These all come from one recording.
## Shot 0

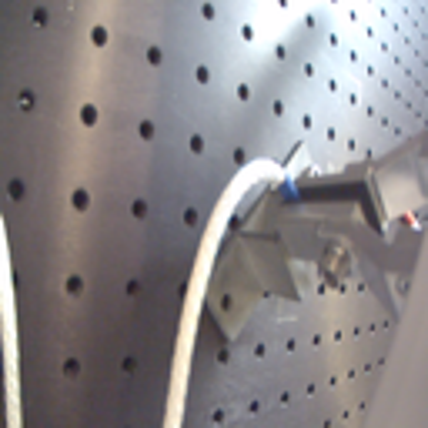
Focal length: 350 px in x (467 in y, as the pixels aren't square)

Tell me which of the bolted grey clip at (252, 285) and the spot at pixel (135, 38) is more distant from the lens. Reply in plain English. In terms of distance to the camera, between the bolted grey clip at (252, 285) and the spot at pixel (135, 38) the larger belongs to the bolted grey clip at (252, 285).
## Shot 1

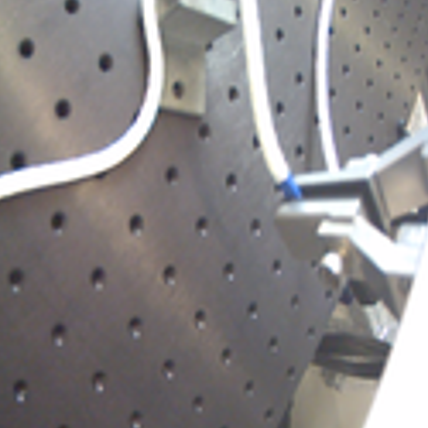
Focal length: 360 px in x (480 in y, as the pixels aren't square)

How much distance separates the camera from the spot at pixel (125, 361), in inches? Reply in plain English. The scene depth at the spot at pixel (125, 361) is 6.0 inches.
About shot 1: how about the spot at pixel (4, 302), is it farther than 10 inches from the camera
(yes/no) no
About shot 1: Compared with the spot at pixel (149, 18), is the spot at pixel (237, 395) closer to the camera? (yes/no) no
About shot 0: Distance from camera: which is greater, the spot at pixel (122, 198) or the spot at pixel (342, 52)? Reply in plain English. Of the spot at pixel (122, 198) and the spot at pixel (342, 52), the more distant from the viewpoint is the spot at pixel (342, 52).
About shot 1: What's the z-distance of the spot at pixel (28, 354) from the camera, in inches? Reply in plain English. The range from the camera to the spot at pixel (28, 354) is 5.1 inches.
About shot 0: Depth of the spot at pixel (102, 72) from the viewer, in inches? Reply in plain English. From where the picture was taken, the spot at pixel (102, 72) is about 5.0 inches away.
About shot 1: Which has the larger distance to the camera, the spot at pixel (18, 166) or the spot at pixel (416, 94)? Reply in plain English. Of the spot at pixel (18, 166) and the spot at pixel (416, 94), the more distant from the viewpoint is the spot at pixel (416, 94).
